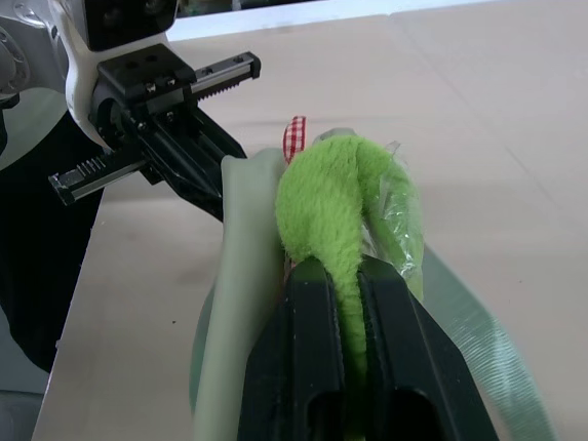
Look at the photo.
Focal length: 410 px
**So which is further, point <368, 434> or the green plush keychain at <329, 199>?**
Comparing the green plush keychain at <329, 199> and point <368, 434>, the more distant object is the green plush keychain at <329, 199>.

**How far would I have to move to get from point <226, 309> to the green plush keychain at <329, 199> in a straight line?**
A straight line from point <226, 309> to the green plush keychain at <329, 199> would be 3.5cm long.

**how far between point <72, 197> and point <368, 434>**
Measured in 3D, the distance from point <72, 197> to point <368, 434> is 16.6cm.

